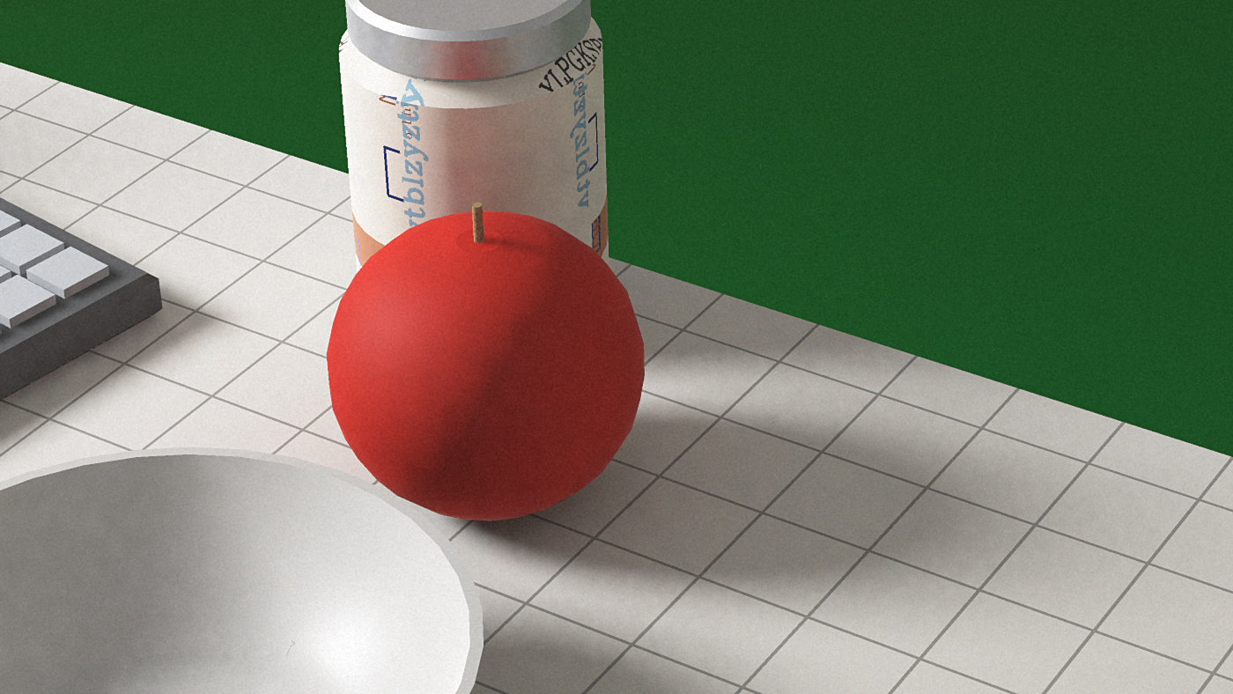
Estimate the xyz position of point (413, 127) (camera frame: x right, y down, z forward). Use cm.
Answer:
(-5.3, -5.7, 80.4)

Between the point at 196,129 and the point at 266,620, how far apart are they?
263 mm

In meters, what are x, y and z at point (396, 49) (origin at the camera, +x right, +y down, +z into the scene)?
(-0.057, -0.077, 0.797)

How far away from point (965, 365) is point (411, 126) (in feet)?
5.735

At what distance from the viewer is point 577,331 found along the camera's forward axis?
0.746 meters

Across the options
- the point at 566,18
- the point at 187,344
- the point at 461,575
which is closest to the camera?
the point at 461,575

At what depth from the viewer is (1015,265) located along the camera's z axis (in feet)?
8.669

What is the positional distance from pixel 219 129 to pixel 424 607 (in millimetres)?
2204

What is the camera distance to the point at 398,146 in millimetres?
810

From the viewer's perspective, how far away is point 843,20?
9.914ft

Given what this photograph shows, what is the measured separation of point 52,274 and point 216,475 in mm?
138

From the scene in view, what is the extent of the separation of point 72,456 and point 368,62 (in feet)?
0.424

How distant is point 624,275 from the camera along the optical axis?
879 millimetres

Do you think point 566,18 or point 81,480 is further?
point 566,18

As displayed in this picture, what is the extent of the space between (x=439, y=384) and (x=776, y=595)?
3.86 inches

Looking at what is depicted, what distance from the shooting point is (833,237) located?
2687 millimetres

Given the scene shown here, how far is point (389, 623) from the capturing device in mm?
715

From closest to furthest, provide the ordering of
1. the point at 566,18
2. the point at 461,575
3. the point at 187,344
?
the point at 461,575, the point at 566,18, the point at 187,344

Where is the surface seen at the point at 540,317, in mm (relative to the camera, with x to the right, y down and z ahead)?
(-18, -7, 742)

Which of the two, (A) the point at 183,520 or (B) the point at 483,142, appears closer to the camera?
(A) the point at 183,520

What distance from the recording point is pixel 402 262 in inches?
29.73

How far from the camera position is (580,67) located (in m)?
0.812
